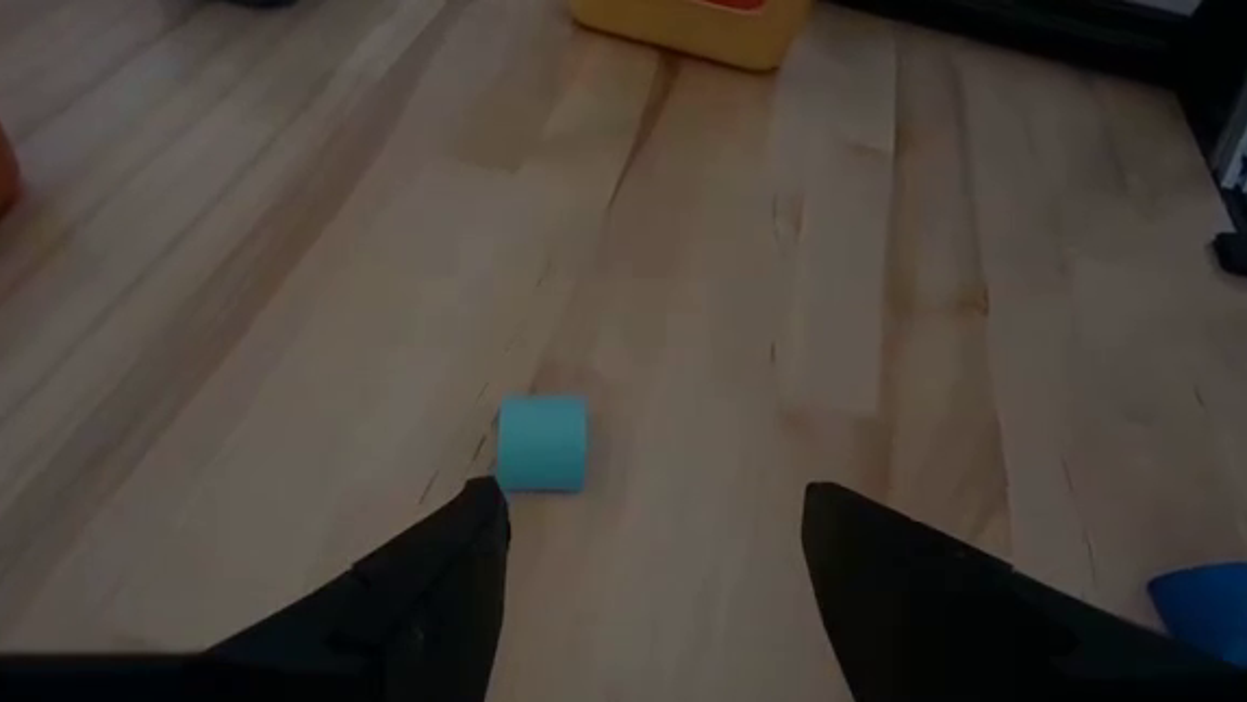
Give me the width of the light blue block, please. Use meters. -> 0.029
